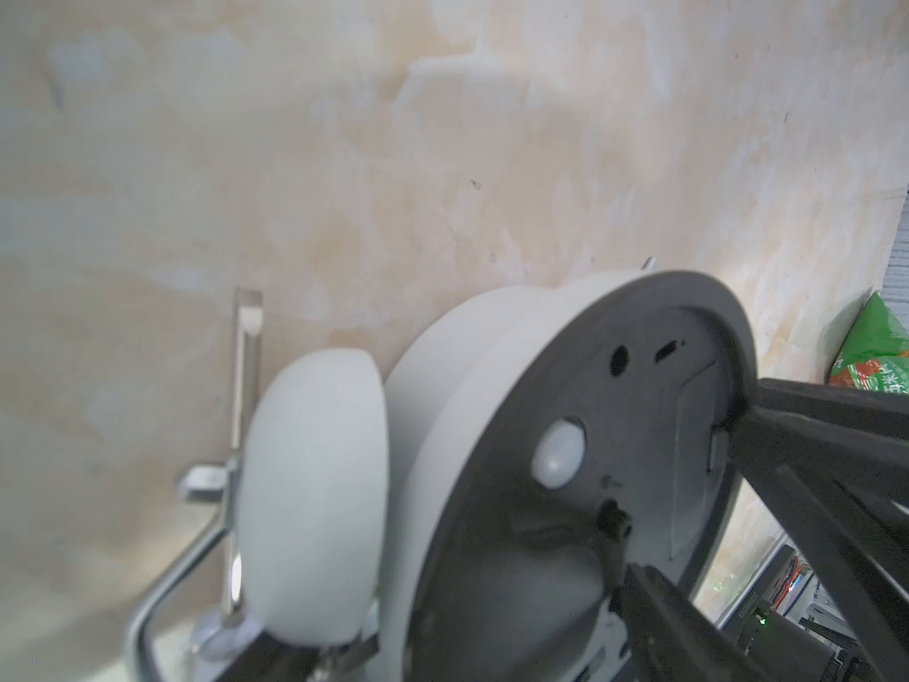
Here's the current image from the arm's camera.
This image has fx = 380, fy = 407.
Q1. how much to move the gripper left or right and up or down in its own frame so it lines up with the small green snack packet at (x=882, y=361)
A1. 31.4 cm to the right, 4.6 cm down

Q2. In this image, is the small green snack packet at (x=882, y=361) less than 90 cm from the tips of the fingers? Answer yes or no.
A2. yes

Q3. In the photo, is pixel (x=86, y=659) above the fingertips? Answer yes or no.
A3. no

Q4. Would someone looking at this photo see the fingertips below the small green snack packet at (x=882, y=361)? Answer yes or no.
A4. yes

